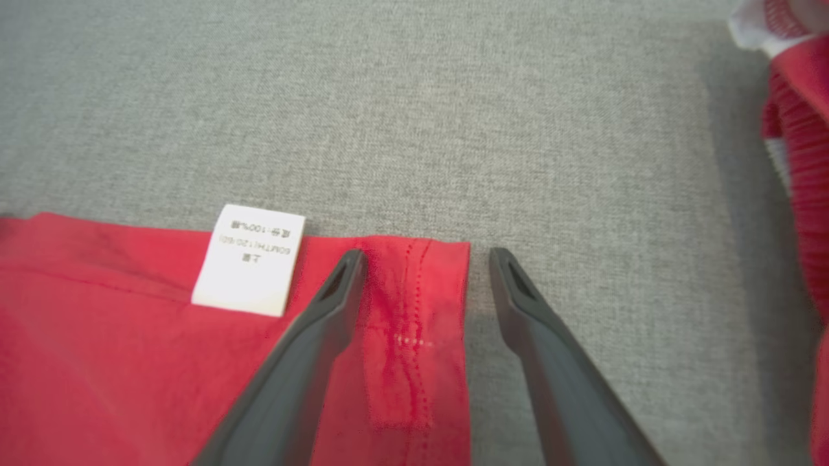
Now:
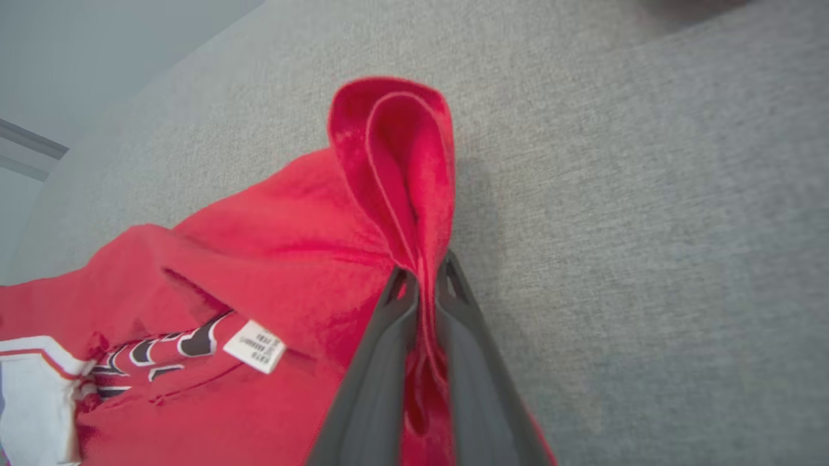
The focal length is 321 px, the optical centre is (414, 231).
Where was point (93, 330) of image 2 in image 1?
out of view
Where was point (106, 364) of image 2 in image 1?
out of view
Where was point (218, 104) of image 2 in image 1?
[59, 135]
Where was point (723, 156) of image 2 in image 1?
out of view
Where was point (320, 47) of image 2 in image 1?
[261, 142]
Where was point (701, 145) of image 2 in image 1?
out of view
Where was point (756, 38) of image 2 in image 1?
out of view
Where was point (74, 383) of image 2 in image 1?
out of view
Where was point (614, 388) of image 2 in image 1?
out of view
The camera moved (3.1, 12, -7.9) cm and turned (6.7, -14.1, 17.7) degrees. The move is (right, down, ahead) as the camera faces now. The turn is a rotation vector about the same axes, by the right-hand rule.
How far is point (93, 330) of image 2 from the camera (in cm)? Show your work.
Same point in image 1: out of view, so can't triangulate
Depth by eye ≈ 19.1 cm
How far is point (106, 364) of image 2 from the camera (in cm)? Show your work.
Same point in image 1: out of view, so can't triangulate
Depth by eye ≈ 18.6 cm
